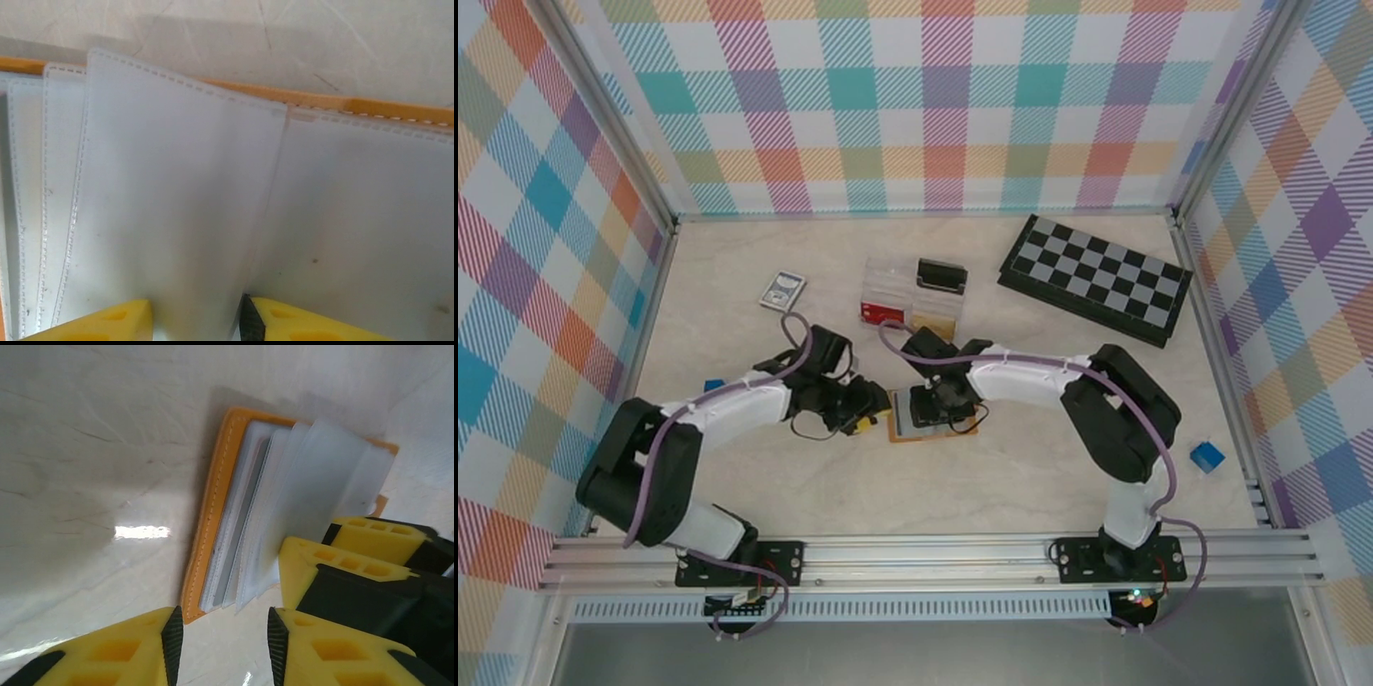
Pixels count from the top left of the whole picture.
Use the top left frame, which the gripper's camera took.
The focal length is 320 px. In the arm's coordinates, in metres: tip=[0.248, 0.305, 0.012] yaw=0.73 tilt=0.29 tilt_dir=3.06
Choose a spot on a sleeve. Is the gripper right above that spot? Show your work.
Sleeve: at (174, 201)
Where the gripper would land: (198, 313)
Gap right in the picture ≈ -0.003 m
Gap up in the picture ≈ 0.037 m
Picture right, in the arm's axes = (cos(yaw), sin(yaw)) = (cos(0.73), sin(0.73)) = (0.745, 0.667)
Picture up, in the arm's axes = (-sin(yaw), cos(yaw)) = (-0.667, 0.745)
Move = gap right × picture right + gap up × picture up = -0.003 × (0.745, 0.667) + 0.037 × (-0.667, 0.745) = (-0.027, 0.026) m
Target = tip + move = (0.248, 0.305) + (-0.027, 0.026) = (0.221, 0.331) m
Distance to move = √((-0.027)² + 0.026²) = 0.037 m
Lined up (within 0.02 m)? 0.037 ≥ 0.02, so no
